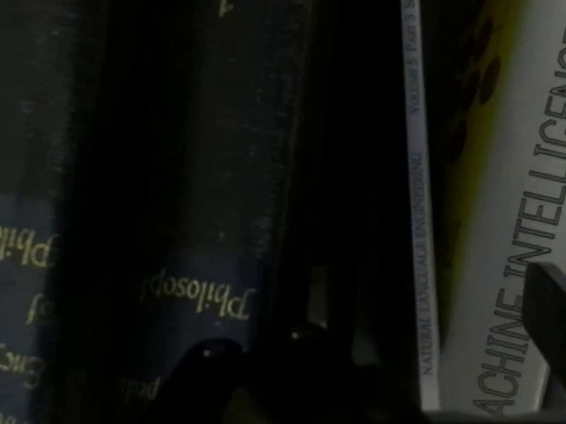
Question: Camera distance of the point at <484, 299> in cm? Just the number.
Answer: 19.1

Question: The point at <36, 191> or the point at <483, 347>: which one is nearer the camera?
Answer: point at <36, 191>

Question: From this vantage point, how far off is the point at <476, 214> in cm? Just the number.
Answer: 19.4

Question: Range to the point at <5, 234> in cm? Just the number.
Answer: 12.7

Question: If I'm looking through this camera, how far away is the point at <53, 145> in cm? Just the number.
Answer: 12.5

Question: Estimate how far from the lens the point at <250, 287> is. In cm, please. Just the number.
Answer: 12.7

